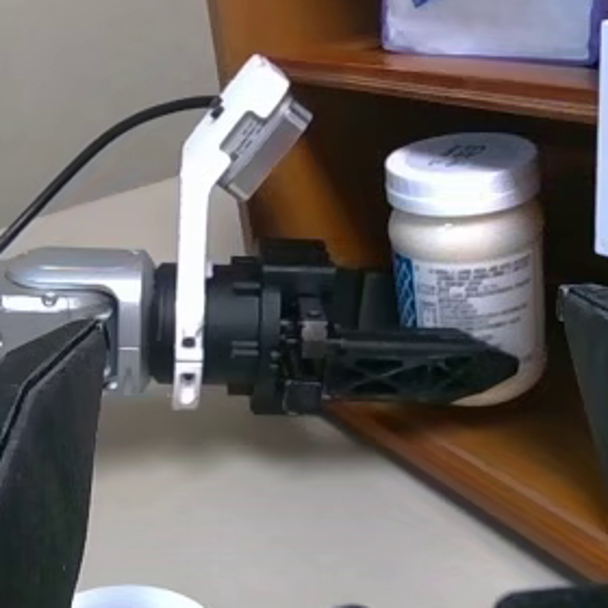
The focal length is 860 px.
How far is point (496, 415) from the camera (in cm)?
33.8
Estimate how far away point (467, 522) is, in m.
0.31
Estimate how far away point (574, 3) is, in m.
0.27
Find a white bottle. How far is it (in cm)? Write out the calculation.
Pixel: (461, 190)
Edge pixels: (395, 277), (540, 263)
Span in the image = √((540 − 395)² + (277 − 263)²) = 146 px
Physical span ≈ 5.0 cm
Distance = focal length × physical span / span in the image = 860 × 5.0 / 146 = 29.5 cm
